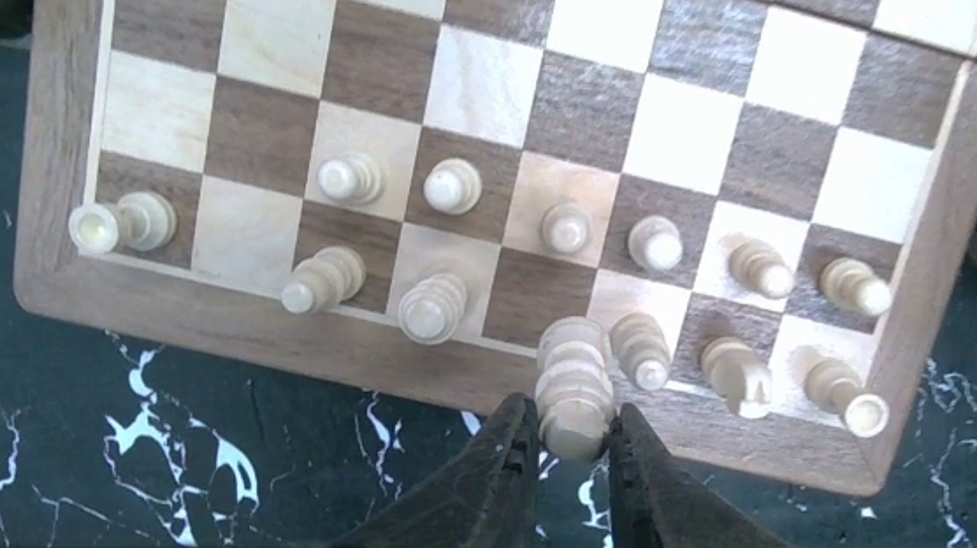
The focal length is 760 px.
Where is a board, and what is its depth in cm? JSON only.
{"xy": [724, 64], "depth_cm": 22.5}
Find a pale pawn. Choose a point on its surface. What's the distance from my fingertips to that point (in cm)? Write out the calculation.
Where the fingertips would meet: pixel (571, 417), depth ~ 14.9 cm
Pale pawn: pixel (134, 223), depth ~ 21.4 cm
Ahead = object depth - fingertip depth = 21.4 - 14.9 = 6.5 cm
Right of the fingertips ~ -12.5 cm
Down from the fingertips ~ -4.7 cm
Straight-line distance = sqrt(ahead**2 + right**2 + down**2) = sqrt(6.5**2 + (-12.5)**2 + (-4.7)**2) = 14.9 cm
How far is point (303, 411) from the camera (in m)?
0.270
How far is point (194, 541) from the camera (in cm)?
27.9
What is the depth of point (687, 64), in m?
0.224
